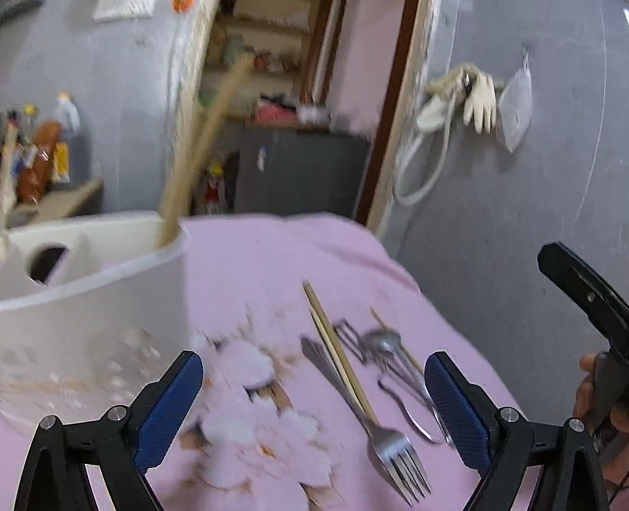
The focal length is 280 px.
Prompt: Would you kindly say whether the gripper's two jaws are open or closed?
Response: Open

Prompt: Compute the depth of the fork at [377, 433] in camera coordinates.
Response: 16.8 centimeters.

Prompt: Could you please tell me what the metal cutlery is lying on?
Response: A pink floral cloth

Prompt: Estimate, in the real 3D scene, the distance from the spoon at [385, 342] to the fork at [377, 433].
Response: 10.1 centimeters.

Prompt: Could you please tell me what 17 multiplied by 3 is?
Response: 51

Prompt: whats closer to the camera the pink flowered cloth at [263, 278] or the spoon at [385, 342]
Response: The spoon.

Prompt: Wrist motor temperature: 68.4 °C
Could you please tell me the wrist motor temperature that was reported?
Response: The wrist motor temperature was reported as 68.4 °C.

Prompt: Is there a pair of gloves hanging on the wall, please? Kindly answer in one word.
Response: Yes

